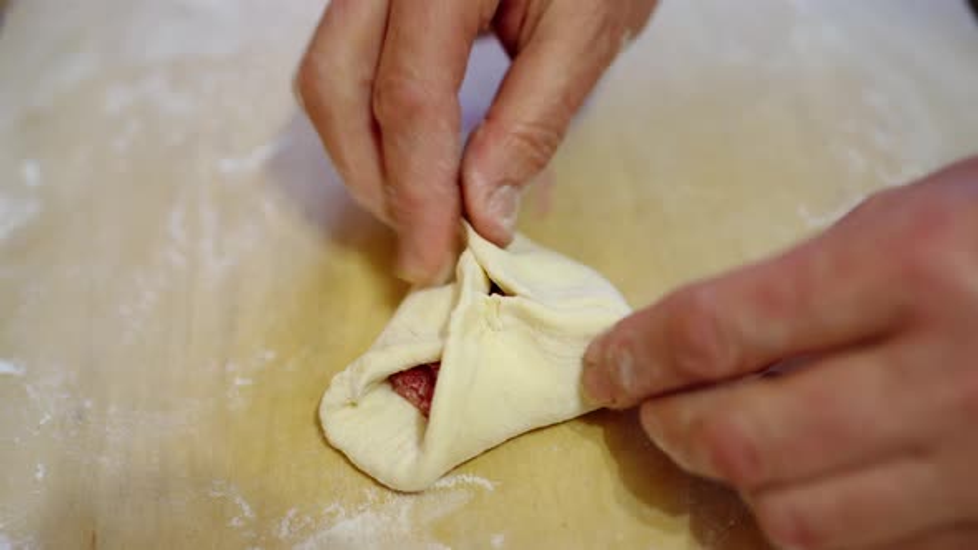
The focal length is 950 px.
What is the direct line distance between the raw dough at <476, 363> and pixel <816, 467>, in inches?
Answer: ~3.3 in
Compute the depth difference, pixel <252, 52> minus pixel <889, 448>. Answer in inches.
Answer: ~6.7 in
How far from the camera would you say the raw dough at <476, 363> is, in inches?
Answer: ~9.1 in
